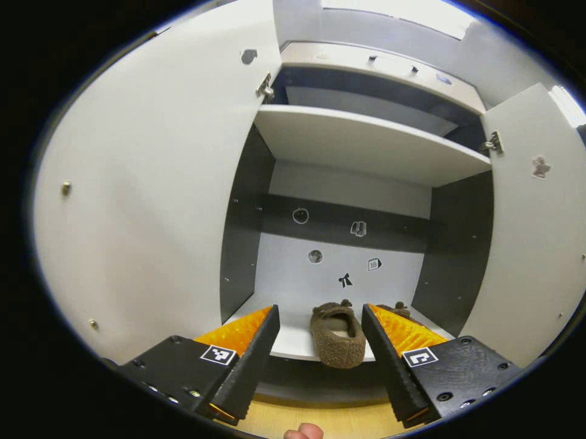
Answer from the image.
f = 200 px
nearest pick (the point at column 422, row 356, the point at column 342, row 305) = point at column 422, row 356
front-most of the point at column 229, row 166, the point at column 237, row 185 = point at column 229, row 166
estimated depth of the point at column 220, row 119 (mm) = 189
real distance the point at column 221, row 220 to the point at column 237, row 185 (mm) = 83
camera-nearest of the point at column 221, row 220 and the point at column 397, row 324 = point at column 397, row 324
spatial distance the point at column 397, row 324 to the point at column 342, row 305 (mm) = 245
